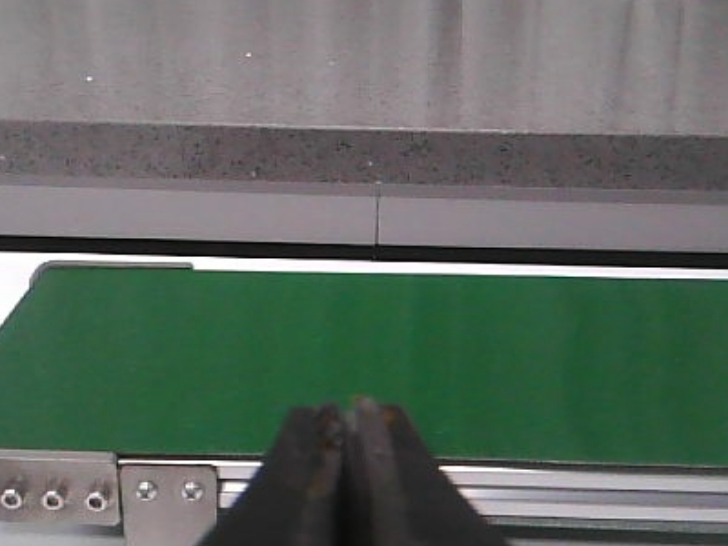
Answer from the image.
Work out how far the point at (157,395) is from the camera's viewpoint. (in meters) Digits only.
0.340
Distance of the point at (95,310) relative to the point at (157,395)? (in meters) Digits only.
0.081
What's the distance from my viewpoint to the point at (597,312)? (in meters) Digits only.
0.413
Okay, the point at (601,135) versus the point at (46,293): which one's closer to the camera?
point at (46,293)
